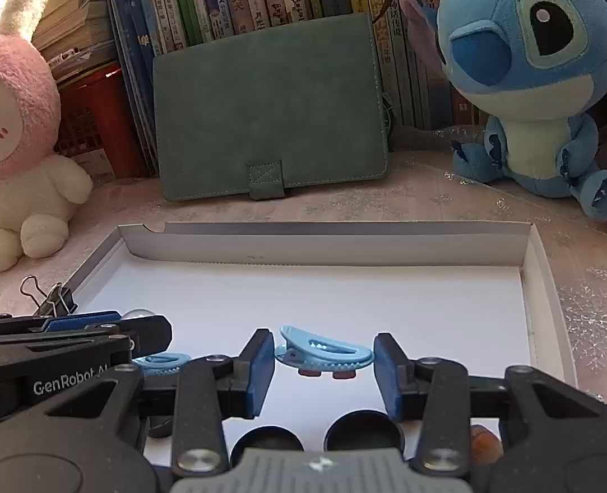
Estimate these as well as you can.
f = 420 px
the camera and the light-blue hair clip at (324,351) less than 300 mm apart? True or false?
True

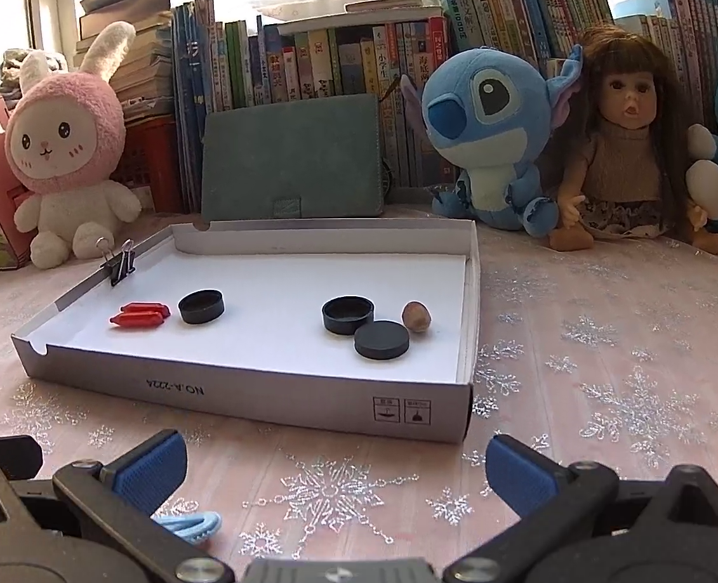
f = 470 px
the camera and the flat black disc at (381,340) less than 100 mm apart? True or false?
False

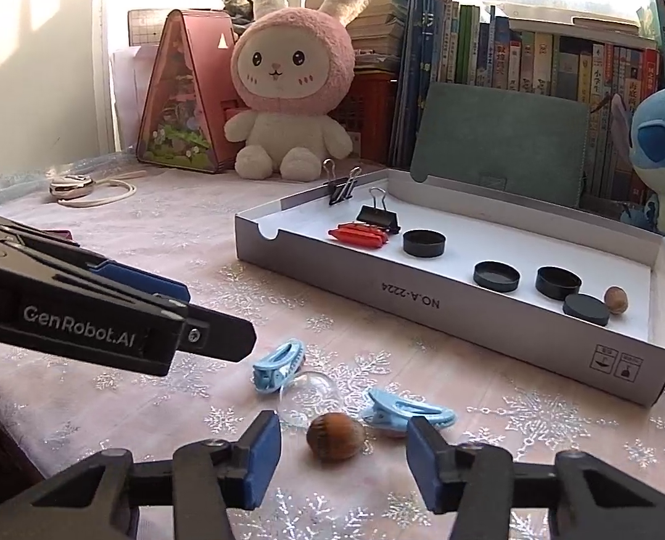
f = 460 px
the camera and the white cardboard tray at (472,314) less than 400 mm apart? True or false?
True

